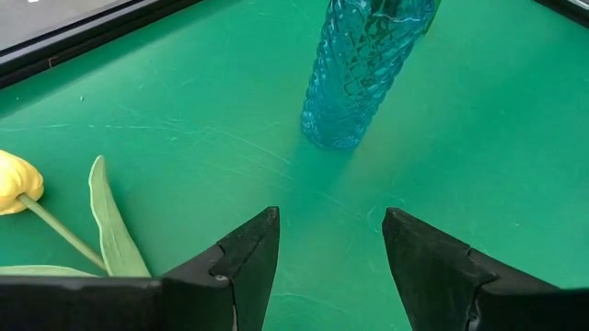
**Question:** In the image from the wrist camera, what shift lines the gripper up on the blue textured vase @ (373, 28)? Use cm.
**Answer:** 2.7 cm to the right, 7.0 cm up

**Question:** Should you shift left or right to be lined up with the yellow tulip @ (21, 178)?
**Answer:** left

